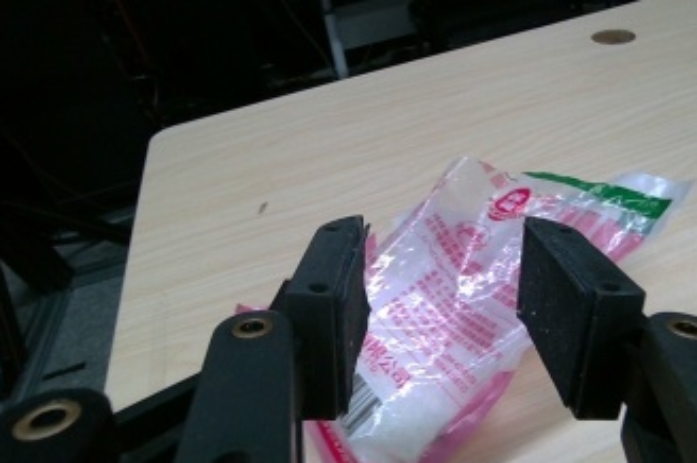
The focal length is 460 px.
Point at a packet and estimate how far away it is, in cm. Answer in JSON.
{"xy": [445, 345], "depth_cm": 21.2}
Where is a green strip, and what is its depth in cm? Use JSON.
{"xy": [623, 196], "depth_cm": 23.5}
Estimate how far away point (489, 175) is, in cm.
27.5
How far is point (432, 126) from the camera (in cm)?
44.4
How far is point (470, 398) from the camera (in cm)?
20.3
